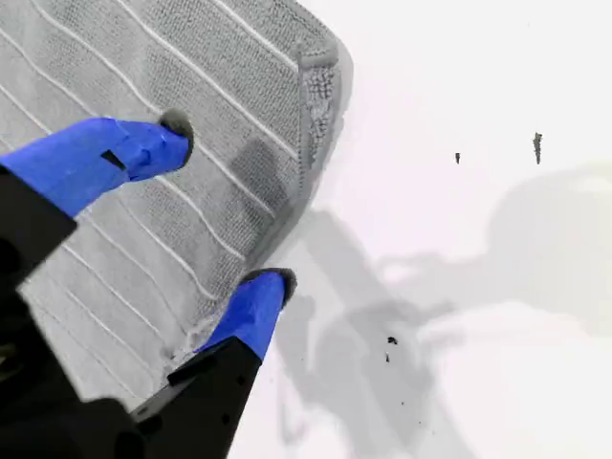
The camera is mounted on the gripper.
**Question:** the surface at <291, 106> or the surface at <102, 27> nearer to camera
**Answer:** the surface at <291, 106>

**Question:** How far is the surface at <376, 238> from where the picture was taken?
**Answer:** around 162mm

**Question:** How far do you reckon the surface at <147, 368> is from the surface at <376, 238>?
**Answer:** around 164mm

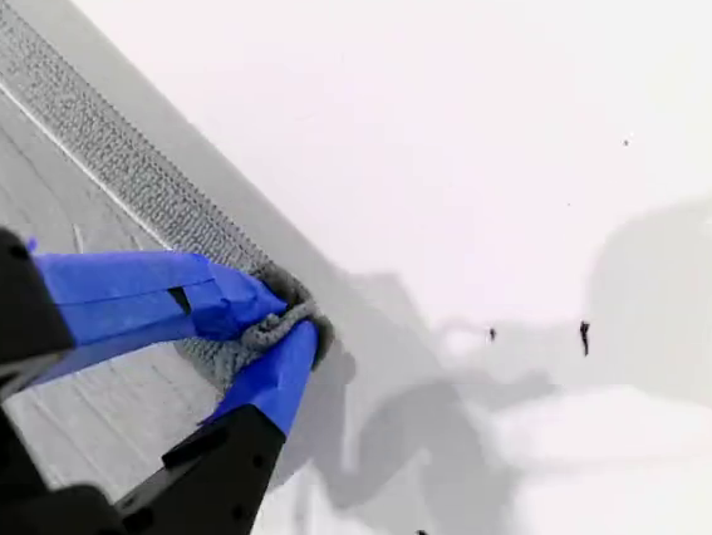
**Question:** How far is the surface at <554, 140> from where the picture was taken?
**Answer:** around 140mm

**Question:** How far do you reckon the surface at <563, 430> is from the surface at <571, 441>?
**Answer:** around 4mm

